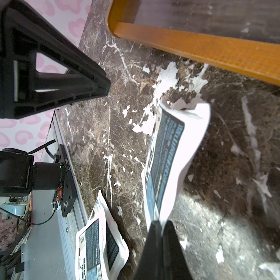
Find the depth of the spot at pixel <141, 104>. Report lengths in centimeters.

23.3 centimeters

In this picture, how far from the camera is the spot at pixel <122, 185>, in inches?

9.4 inches

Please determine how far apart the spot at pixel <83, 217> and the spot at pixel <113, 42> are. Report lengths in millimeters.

338 millimeters

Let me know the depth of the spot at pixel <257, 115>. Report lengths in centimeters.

11.2 centimeters

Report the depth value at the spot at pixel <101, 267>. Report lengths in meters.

0.199 meters

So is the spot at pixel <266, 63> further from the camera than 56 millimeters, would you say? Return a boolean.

true

